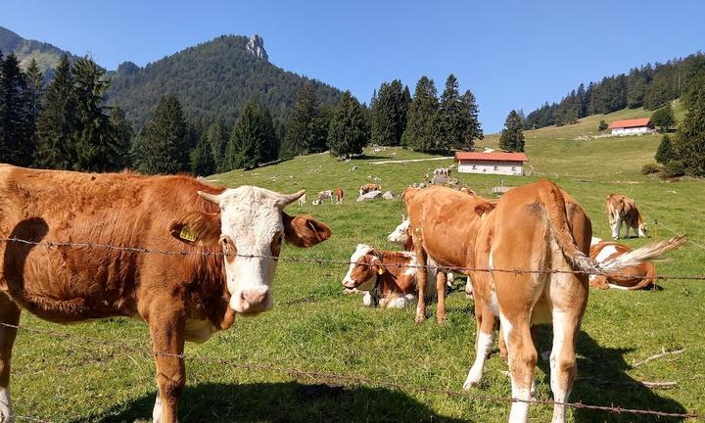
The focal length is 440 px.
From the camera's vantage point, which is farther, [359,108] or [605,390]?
[359,108]

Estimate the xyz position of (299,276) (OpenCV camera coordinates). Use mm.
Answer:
(-1489, 1817, 12312)

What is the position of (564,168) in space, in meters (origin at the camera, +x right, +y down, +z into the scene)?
(30.81, -6.19, 64.12)

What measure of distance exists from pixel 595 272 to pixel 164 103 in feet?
280

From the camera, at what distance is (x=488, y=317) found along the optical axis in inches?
220

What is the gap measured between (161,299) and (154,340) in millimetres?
370

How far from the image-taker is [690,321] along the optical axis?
8477 millimetres

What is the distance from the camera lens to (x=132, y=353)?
6.87 m

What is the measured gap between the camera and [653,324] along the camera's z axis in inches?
328

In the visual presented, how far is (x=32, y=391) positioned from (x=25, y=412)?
0.64m

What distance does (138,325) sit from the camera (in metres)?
8.41

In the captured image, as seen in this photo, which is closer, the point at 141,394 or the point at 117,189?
the point at 117,189

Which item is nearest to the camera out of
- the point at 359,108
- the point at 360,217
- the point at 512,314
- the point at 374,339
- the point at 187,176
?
the point at 512,314

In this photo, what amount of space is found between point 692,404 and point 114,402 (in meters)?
7.00

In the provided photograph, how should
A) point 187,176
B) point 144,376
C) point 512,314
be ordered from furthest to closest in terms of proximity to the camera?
point 144,376 > point 187,176 > point 512,314

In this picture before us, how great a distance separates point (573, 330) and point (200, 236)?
3520 mm

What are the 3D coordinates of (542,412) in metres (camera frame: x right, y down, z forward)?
(2.14, 2.26, 4.96)

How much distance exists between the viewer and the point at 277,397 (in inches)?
207

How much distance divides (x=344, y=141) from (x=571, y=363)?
2556 inches

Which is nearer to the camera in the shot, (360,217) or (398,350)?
(398,350)

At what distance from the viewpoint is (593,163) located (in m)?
68.8

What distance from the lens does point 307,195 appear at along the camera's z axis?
37125 millimetres

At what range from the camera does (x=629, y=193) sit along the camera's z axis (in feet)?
124
